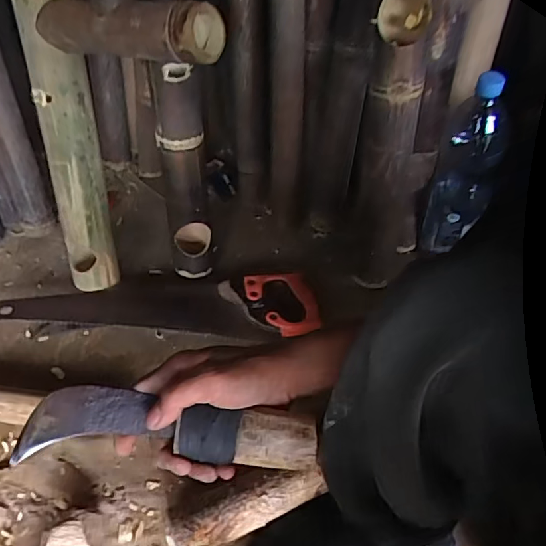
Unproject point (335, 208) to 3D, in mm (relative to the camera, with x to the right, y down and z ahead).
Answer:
(110, -113, 901)

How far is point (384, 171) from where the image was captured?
714 mm

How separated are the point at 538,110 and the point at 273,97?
0.395 metres

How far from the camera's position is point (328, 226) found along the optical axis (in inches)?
35.60

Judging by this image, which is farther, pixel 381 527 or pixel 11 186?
pixel 11 186

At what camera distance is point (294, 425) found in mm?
415

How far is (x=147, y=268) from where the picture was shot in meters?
0.892

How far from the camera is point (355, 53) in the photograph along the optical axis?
28.69 inches

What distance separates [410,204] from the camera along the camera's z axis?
0.814 meters

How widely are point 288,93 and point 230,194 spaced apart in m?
0.220

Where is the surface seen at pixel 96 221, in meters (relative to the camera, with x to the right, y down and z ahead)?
(-0.258, -0.075, 0.750)

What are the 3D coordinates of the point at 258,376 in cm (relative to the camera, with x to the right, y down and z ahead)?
(-1.2, 8.2, 40.6)

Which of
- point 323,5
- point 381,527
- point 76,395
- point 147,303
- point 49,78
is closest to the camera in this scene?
point 76,395

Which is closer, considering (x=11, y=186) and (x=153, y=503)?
(x=153, y=503)

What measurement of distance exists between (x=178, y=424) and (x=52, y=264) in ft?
1.943

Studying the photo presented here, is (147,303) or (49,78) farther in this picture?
(147,303)

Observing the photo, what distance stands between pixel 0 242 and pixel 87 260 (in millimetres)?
225

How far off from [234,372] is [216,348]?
0.030m

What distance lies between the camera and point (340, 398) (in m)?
0.384

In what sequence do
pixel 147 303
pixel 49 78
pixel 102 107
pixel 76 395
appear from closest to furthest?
pixel 76 395 < pixel 49 78 < pixel 147 303 < pixel 102 107

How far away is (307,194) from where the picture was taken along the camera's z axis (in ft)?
2.952

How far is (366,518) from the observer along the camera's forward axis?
0.497m

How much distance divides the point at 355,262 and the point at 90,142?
44.8cm
